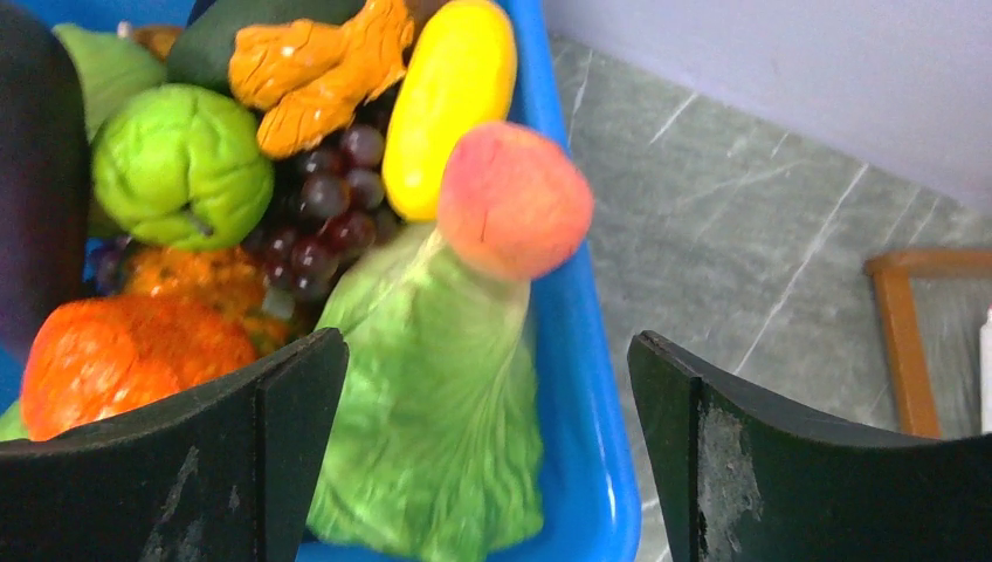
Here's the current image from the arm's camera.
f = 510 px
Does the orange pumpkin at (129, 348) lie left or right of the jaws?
Left, that's it.
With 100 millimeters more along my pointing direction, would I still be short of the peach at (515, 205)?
No.
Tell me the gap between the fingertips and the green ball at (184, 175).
The gap is 14.0 centimeters.
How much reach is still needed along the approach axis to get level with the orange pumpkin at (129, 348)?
About 1.3 centimeters, forward only.
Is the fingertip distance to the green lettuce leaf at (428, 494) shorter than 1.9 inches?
No.
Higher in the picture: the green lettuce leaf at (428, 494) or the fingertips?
In the picture, the fingertips appear higher than the green lettuce leaf at (428, 494).
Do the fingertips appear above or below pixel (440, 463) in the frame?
In the frame, the fingertips are above pixel (440, 463).
